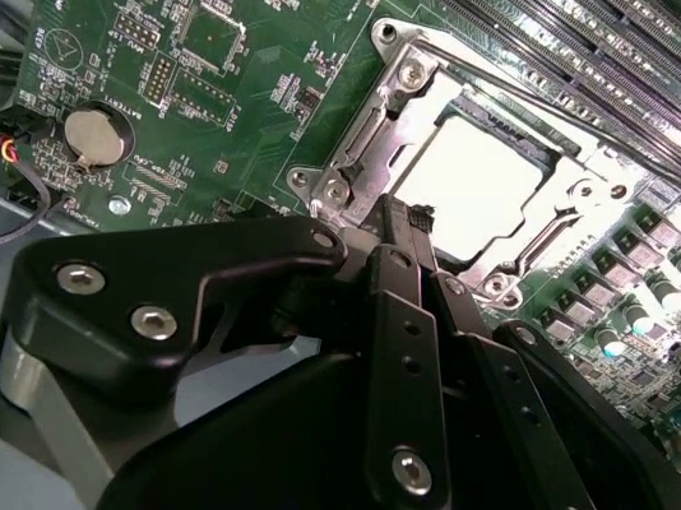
### Depth of the green motherboard at 222,105 from the viewer? Reply in plain English.
It's roughly 16.7 cm from the lens.

### Who's farther from the camera here, the spot at 594,430 or the silvery-grey square cpu at 469,181? Reply in plain English.
The silvery-grey square cpu at 469,181.

### Between the spot at 555,75 and the spot at 408,273, what's closest to the camera? Reply in plain English.
I'd say the spot at 408,273.

### depth check: the spot at 230,468 vs the spot at 670,50, which is farther
Reply in plain English.
It would be the spot at 670,50.

### From the camera, how far is the spot at 591,128? Reply in plain English.
15.8 cm.

### Give me the depth of the spot at 672,293. Reply in plain English.
Around 17.8 cm.

